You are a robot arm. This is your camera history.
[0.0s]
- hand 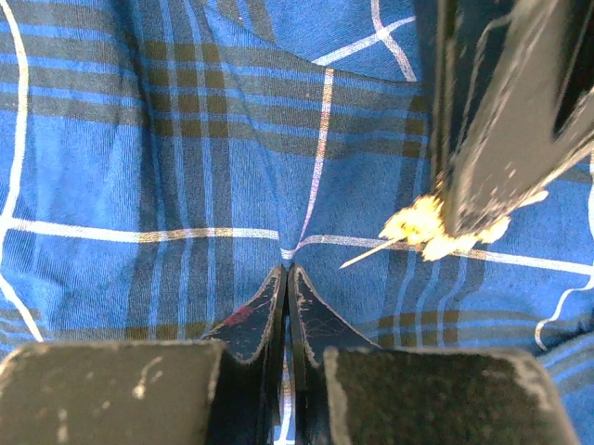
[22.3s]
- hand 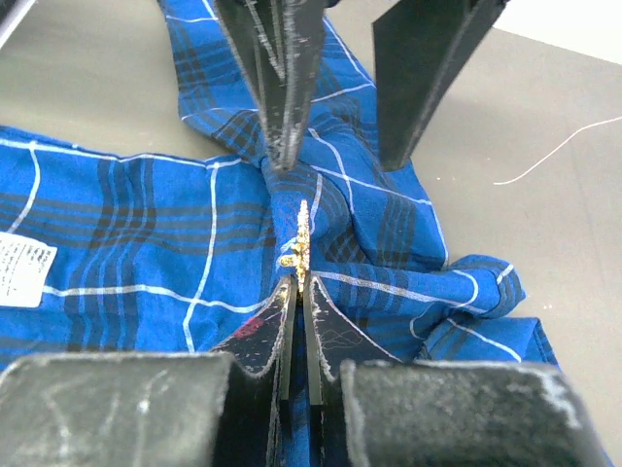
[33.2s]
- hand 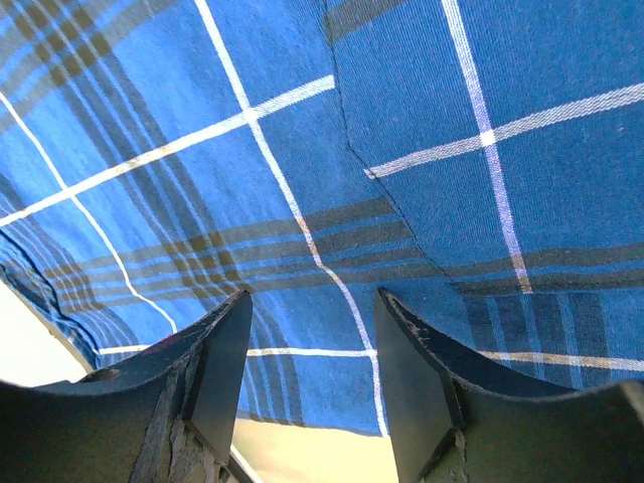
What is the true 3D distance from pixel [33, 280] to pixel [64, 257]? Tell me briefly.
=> Looks like 54 mm.
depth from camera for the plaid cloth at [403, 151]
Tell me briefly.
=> 111 mm or so.
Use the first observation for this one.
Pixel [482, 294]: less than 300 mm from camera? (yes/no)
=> Yes.
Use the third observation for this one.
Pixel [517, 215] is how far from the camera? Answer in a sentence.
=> It's roughly 106 mm from the lens.
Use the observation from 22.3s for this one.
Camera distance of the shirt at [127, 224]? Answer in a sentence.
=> It's roughly 257 mm from the lens.
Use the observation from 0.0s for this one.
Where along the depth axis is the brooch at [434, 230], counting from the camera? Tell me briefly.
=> Looks like 105 mm.
